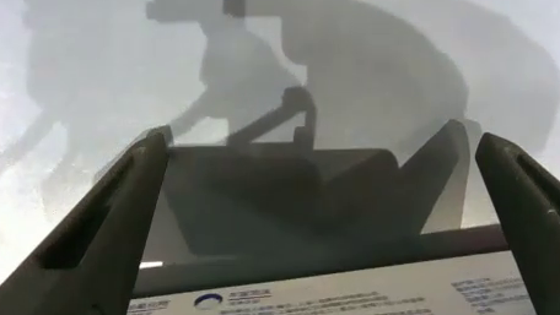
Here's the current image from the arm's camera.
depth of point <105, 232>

About 9 cm.

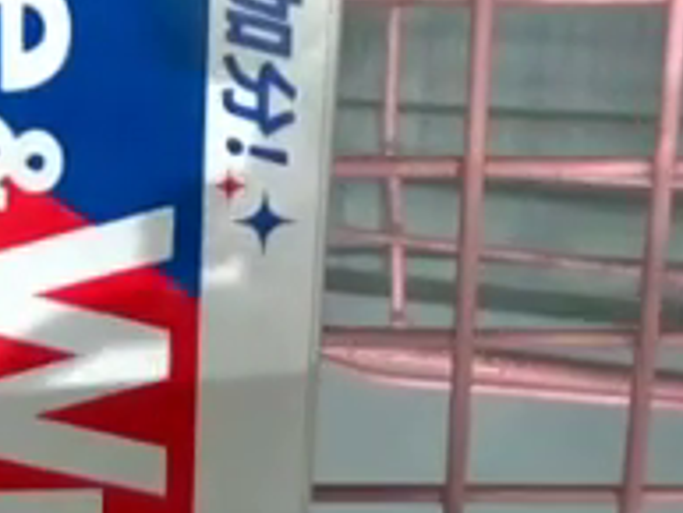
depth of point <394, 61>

About 72 cm.

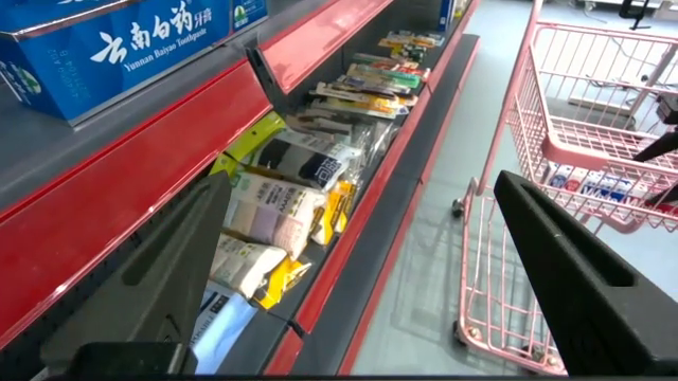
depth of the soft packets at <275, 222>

About 61 cm.

